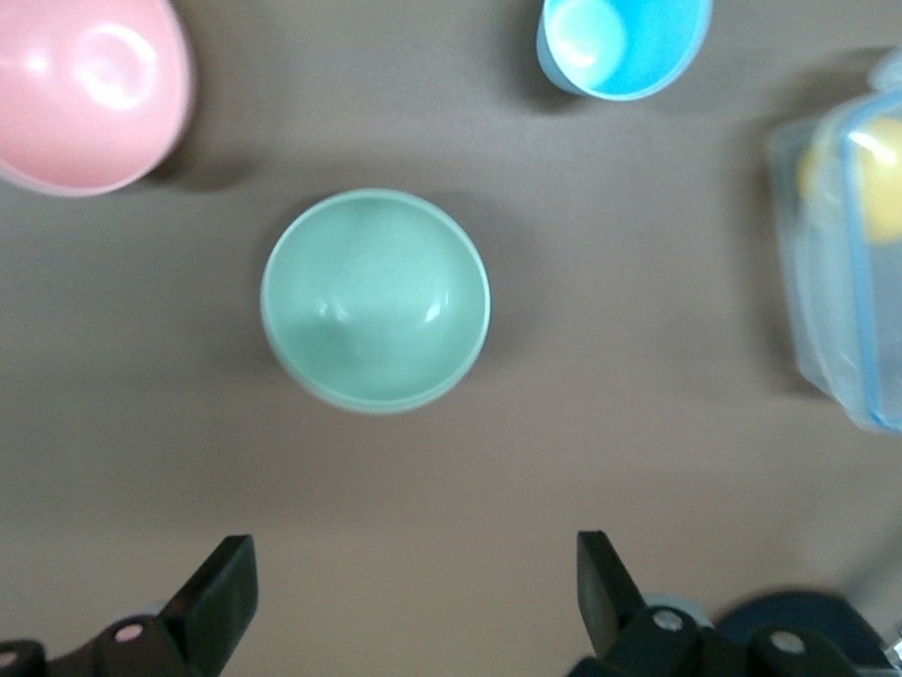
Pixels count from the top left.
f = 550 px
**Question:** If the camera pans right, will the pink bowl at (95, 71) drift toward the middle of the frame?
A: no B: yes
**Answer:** A

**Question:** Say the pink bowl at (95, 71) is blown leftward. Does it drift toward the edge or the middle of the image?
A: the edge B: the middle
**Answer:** A

